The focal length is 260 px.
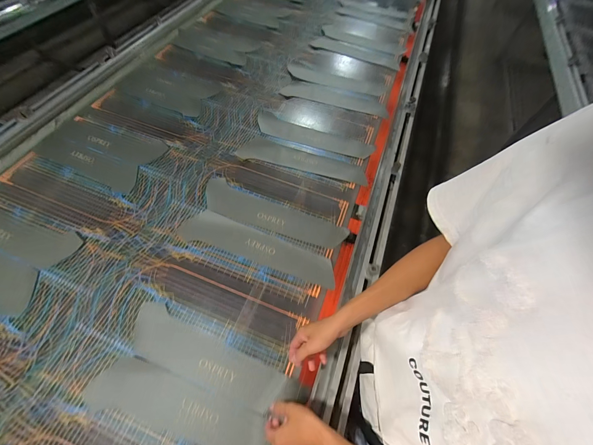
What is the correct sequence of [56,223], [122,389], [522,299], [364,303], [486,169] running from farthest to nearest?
[56,223]
[122,389]
[364,303]
[486,169]
[522,299]

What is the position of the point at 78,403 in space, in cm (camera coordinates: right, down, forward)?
(-45.4, 37.7, 53.2)

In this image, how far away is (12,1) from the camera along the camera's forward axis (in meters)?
1.375

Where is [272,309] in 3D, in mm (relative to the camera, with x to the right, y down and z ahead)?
(-62, 221, 650)

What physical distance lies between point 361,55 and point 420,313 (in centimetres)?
153.9

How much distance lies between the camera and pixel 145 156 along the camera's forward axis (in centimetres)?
86.8

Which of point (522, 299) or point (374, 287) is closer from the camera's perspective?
point (522, 299)

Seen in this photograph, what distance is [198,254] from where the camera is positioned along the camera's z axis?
706mm

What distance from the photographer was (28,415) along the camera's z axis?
519mm

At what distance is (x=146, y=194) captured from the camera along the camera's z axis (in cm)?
79.3

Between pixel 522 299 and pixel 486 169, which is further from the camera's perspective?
pixel 486 169

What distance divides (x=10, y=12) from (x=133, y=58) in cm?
110.6

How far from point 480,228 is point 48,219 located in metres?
1.028

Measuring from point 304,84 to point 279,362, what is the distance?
1.109 m

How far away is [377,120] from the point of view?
3.654 feet

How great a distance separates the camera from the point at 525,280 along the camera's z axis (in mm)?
227

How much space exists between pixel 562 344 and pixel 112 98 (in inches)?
52.43

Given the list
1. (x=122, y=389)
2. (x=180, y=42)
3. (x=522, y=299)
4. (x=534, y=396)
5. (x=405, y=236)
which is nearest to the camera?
(x=534, y=396)

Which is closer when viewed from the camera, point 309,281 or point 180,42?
point 309,281

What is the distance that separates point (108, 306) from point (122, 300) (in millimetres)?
32

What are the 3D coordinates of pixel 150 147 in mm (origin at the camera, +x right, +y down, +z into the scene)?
(-504, -260, 882)

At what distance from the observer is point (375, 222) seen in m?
0.794

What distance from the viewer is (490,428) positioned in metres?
0.238
